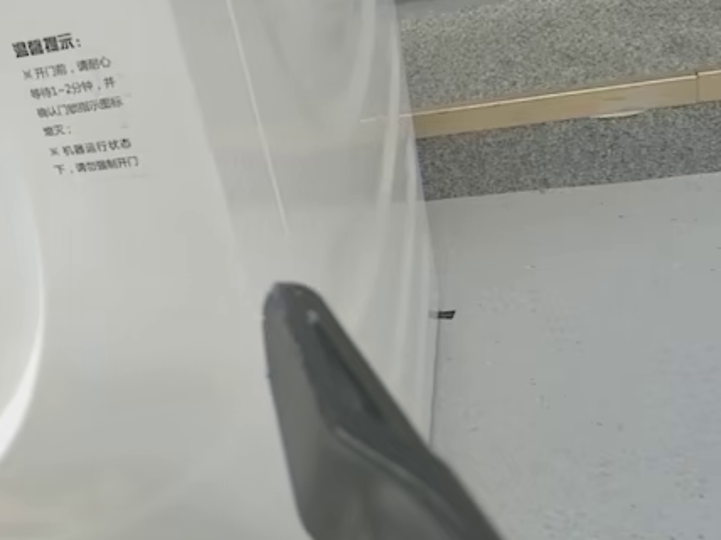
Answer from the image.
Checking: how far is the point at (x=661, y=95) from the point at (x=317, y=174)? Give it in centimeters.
About 65.2 centimeters apart.
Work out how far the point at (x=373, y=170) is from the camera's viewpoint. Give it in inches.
20.4 inches from the camera.
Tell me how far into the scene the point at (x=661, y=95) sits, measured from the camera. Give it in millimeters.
It's about 933 millimeters away.
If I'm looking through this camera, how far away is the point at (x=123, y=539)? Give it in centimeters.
Its depth is about 37.9 centimeters.
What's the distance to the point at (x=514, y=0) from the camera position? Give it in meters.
About 1.106 meters from the camera.
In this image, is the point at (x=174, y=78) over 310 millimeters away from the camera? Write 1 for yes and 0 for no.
0
